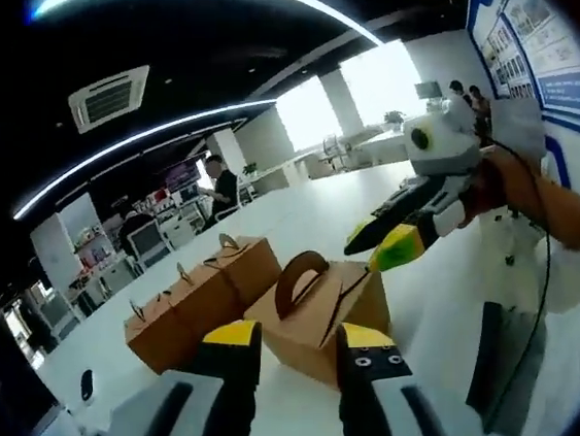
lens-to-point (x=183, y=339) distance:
255 millimeters
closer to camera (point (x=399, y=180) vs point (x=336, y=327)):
Point (x=336, y=327)
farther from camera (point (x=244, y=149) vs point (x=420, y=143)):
Point (x=244, y=149)
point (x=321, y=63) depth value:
3896 millimeters
